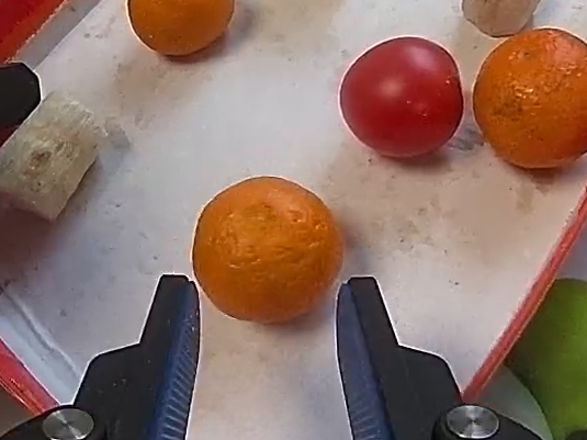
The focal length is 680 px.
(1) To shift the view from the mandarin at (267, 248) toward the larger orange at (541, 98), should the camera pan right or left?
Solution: Right.
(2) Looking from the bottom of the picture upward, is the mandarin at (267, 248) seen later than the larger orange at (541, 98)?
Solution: No.
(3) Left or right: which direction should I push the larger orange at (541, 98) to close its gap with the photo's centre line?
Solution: Left.
